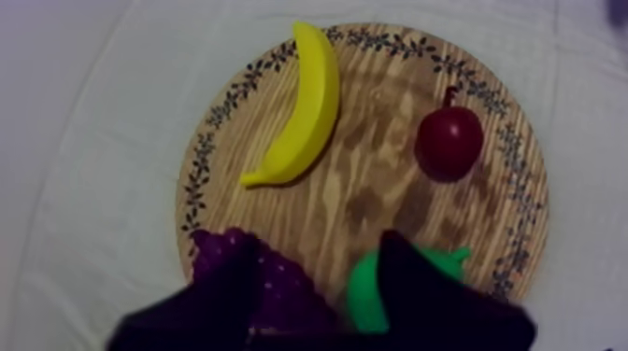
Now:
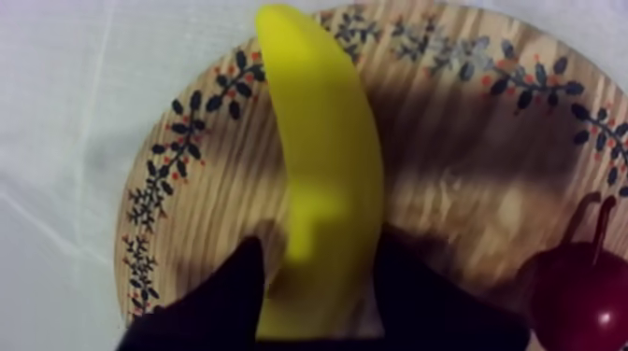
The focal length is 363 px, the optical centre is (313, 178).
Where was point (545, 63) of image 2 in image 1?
[415, 40]
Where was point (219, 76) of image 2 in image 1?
[272, 53]
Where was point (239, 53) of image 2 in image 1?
[283, 44]
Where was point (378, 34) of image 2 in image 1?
[342, 36]
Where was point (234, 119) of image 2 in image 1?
[276, 72]
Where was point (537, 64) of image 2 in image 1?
[411, 41]
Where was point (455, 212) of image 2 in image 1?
[377, 109]
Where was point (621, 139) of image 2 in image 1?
[461, 68]
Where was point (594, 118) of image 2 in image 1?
[443, 60]
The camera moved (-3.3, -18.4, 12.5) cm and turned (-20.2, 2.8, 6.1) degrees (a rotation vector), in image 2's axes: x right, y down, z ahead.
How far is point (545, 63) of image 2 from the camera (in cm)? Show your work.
Same point in image 1: (415, 40)
Lens distortion: too large to triangulate
Depth by eye ≈ 11.8 cm
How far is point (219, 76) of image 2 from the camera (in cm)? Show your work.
Same point in image 1: (272, 53)
Lens distortion: too large to triangulate
Depth by eye ≈ 15.1 cm
